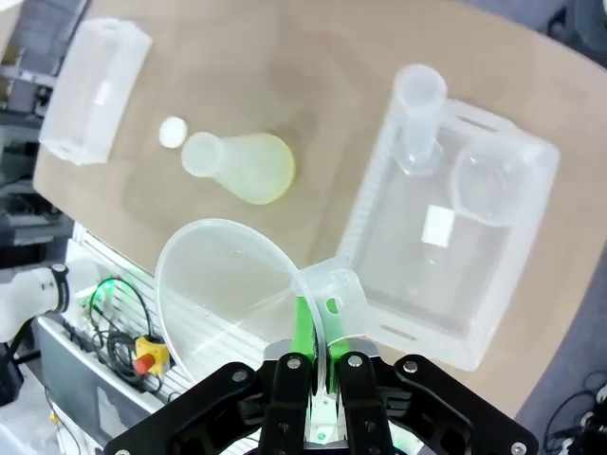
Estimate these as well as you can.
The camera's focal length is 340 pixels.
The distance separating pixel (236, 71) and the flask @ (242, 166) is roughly 232 mm.
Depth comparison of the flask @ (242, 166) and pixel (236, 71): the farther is pixel (236, 71).
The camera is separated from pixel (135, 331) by 793 mm.
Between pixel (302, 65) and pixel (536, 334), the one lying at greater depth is pixel (302, 65).
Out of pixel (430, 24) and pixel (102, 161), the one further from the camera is pixel (102, 161).
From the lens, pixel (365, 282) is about 470 mm away.
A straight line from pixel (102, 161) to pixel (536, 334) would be 820 mm long.
